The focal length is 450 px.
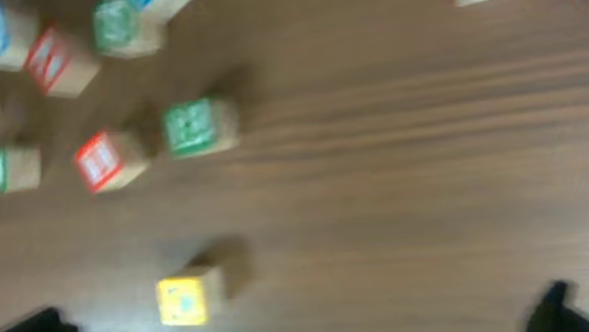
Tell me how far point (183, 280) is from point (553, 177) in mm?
226

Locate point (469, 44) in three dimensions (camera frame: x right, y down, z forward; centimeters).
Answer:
(9.8, -6.7, 25.2)

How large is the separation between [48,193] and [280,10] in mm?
234

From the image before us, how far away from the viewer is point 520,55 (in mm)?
245

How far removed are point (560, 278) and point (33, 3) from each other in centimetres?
40.8

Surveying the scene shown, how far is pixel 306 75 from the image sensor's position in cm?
28.1

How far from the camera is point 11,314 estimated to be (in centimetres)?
37.4

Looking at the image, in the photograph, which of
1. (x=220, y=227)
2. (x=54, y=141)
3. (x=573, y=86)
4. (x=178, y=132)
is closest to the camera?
(x=573, y=86)

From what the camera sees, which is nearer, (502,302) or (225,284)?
(502,302)

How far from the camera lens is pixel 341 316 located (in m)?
0.286

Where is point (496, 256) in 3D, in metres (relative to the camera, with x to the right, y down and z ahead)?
(0.115, 0.052, 0.257)

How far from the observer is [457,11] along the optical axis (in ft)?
0.829

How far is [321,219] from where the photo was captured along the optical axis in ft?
0.936

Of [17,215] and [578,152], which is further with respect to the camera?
[17,215]

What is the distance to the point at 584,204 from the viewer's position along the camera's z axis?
24.2 cm

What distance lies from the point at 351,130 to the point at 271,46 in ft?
0.244

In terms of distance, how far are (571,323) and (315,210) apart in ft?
0.681

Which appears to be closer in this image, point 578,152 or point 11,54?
point 578,152

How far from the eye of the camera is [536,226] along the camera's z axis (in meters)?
0.249

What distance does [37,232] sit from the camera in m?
0.358

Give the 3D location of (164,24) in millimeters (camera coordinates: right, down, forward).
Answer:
(-91, -98, 308)

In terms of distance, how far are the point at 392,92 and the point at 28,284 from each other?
13.06 inches

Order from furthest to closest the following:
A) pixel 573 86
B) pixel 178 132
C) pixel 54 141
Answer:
pixel 54 141 → pixel 178 132 → pixel 573 86
